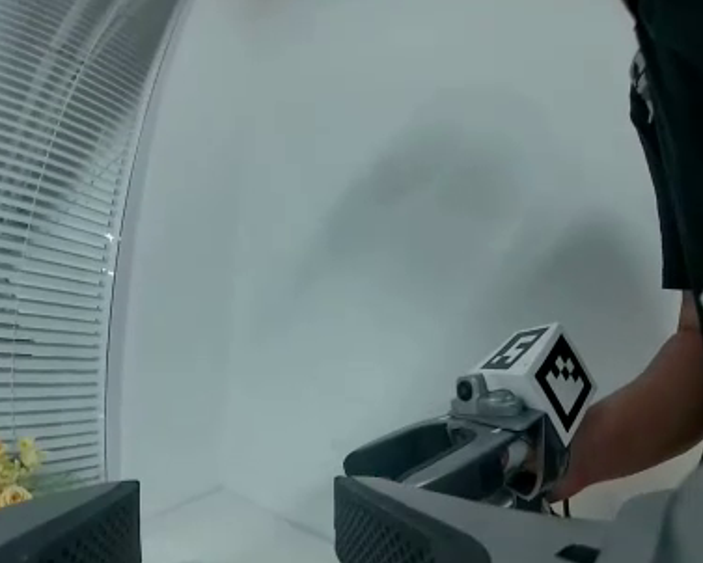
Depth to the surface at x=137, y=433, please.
About 36.6 cm

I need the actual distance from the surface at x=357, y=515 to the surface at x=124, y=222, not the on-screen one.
About 56.7 cm

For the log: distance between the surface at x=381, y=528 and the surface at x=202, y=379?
About 60.5 cm

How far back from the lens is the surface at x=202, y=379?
About 53.8 cm

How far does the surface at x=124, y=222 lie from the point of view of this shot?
About 41.0 cm

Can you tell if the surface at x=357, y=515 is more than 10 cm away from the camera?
Nope

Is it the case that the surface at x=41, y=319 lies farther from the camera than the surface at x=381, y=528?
Yep

